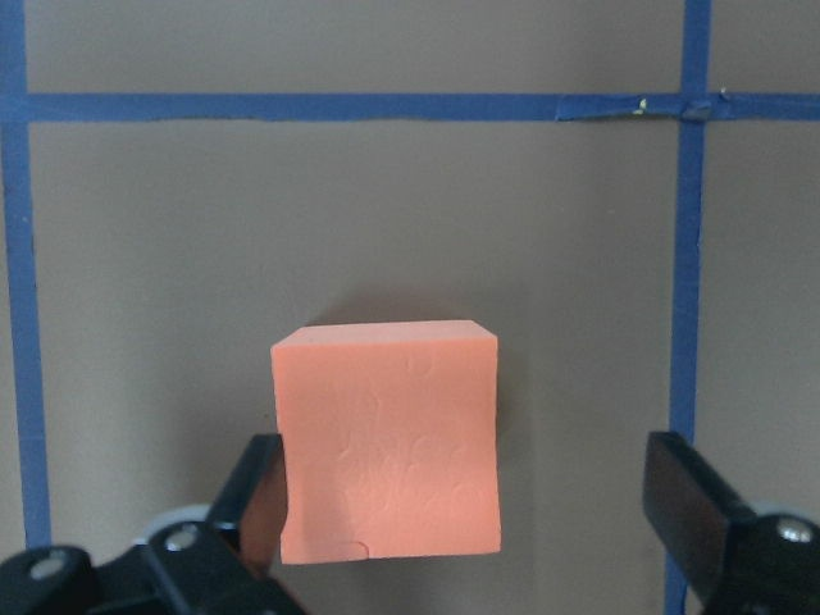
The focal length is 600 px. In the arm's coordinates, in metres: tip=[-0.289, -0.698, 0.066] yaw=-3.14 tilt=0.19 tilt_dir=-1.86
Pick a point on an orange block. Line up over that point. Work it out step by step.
Orange block: pixel (386, 442)
Where the gripper would land: (463, 449)
Offset right in the picture ≈ -0.021 m
Offset up in the picture ≈ 0.002 m
Picture right, in the arm's axes = (cos(yaw), sin(yaw)) = (cos(-3.14), sin(-3.14)) = (-1.000, -0.002)
Picture up, in the arm's axes = (-sin(yaw), cos(yaw)) = (0.002, -1.000)
Move = offset right × picture right + offset up × picture up = -0.021 × (-1.000, -0.002) + 0.002 × (0.002, -1.000) = (0.021, -0.002) m
Goal = tip + move = (-0.289, -0.698) + (0.021, -0.002) = (-0.268, -0.700) m
Length of the move = √(0.021² + (-0.002)²) = 0.021 m
Lined up before the move (within 0.02 m)? 0.021 ≥ 0.02, so no
